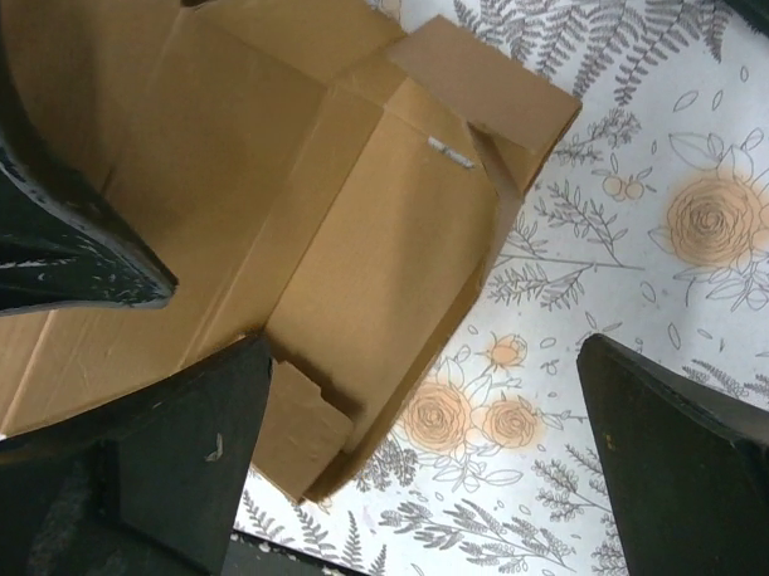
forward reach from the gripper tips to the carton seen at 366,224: 13 centimetres
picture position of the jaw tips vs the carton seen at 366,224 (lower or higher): lower
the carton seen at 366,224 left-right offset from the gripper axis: left 3 centimetres
